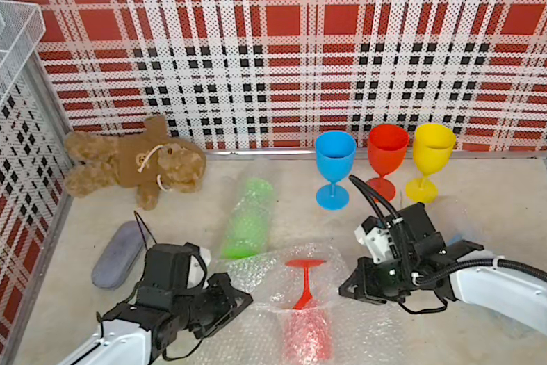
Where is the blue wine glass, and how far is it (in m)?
(332, 197), 1.146 m
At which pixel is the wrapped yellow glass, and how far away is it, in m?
(430, 158), 1.053 m
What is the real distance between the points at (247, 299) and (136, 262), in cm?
29.9
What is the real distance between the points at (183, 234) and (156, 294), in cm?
39.3
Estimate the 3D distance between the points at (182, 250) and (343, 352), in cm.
36.3
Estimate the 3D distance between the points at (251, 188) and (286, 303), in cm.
28.7
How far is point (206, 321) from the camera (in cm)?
77.4
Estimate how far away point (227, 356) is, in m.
0.866
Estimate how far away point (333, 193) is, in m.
1.143
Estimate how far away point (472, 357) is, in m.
0.907
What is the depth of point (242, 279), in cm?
88.5
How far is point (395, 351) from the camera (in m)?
0.878
